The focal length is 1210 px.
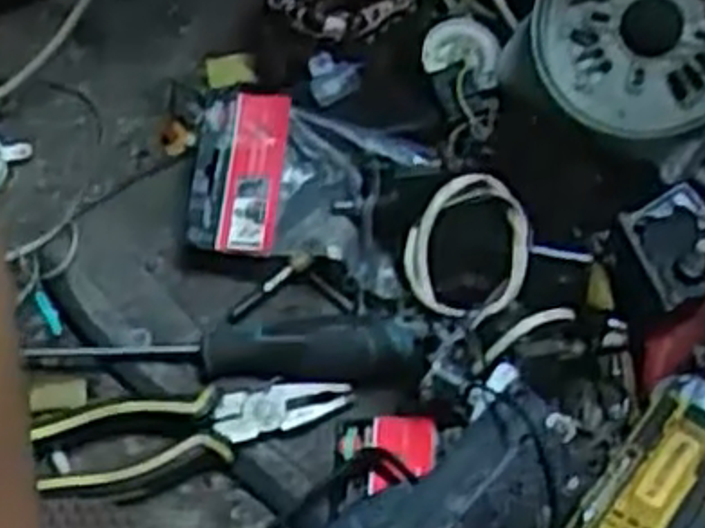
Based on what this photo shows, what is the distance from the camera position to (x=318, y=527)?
610 mm

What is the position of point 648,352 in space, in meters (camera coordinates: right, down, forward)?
(0.150, 0.045, 0.629)

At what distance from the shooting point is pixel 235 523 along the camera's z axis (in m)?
0.62

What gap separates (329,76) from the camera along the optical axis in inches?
28.56

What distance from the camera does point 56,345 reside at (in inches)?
26.71

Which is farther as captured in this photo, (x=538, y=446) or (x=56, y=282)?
(x=56, y=282)

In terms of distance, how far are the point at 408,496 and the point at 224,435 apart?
0.11 meters

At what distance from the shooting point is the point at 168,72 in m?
0.82

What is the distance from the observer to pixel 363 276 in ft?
2.24

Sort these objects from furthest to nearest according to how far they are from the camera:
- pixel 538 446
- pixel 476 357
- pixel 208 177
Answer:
pixel 208 177 > pixel 476 357 > pixel 538 446

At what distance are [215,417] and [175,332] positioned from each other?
0.199 feet

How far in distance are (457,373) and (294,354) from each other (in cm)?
9.2

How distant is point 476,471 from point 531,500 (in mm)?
29

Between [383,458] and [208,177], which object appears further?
[208,177]

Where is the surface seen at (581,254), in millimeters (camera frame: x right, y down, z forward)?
(121, -5, 652)

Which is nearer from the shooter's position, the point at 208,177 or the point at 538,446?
the point at 538,446

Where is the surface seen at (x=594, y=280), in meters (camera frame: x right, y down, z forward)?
(0.127, 0.008, 0.650)

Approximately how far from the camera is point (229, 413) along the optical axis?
0.64m

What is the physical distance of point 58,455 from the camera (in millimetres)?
639

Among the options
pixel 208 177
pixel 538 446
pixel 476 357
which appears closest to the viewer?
pixel 538 446

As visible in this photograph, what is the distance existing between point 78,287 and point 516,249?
0.815 feet

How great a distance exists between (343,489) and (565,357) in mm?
134

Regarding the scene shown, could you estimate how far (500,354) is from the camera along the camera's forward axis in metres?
0.61
